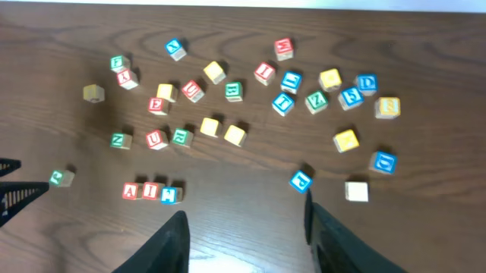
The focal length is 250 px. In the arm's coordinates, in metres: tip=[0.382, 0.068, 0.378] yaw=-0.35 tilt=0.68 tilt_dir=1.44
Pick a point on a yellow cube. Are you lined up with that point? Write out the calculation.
Yellow cube: at (345, 139)
Going straight down, the gripper lands at: (276, 199)
Offset right in the image ≈ 0.124 m
Offset up in the image ≈ 0.104 m
Image right, in the arm's axes = (cos(yaw), sin(yaw)) = (cos(-0.35), sin(-0.35)) = (0.939, -0.343)
Image up, in the arm's axes = (-sin(yaw), cos(yaw)) = (0.343, 0.939)
Move = offset right * image right + offset up * image up = 0.124 * (0.939, -0.343) + 0.104 * (0.343, 0.939) = (0.152, 0.055) m
New position = tip + move = (0.382, 0.068) + (0.152, 0.055) = (0.534, 0.123) m
Distance to move = sqrt(0.152^2 + 0.055^2) = 0.162 m
Lined up (within 0.02 m)? 0.162 >= 0.02, so no
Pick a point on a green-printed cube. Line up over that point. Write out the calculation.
Green-printed cube: at (316, 101)
Going straight down, the gripper lands at: (276, 199)
Offset right in the image ≈ 0.079 m
Offset up in the image ≈ 0.177 m
Image right, in the arm's axes = (cos(yaw), sin(yaw)) = (cos(-0.35), sin(-0.35)) = (0.939, -0.343)
Image up, in the arm's axes = (-sin(yaw), cos(yaw)) = (0.343, 0.939)
Move = offset right * image right + offset up * image up = 0.079 * (0.939, -0.343) + 0.177 * (0.343, 0.939) = (0.135, 0.139) m
New position = tip + move = (0.382, 0.068) + (0.135, 0.139) = (0.517, 0.207) m
Distance to move = sqrt(0.135^2 + 0.139^2) = 0.194 m
Lined up before the move (within 0.02 m)? 0.194 >= 0.02, so no
